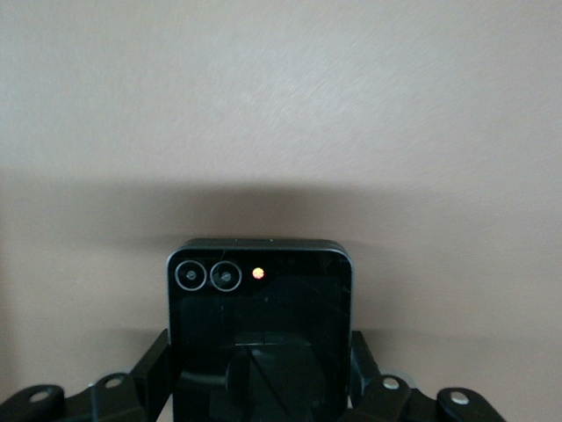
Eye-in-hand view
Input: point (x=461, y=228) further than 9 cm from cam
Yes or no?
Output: Yes.
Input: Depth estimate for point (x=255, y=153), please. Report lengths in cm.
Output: 14 cm.
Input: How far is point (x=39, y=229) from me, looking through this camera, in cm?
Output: 15 cm.
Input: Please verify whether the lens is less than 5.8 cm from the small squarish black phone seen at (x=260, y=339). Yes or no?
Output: No.
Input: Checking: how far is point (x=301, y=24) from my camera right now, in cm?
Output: 14 cm.
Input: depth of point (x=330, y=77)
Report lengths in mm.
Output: 139 mm.
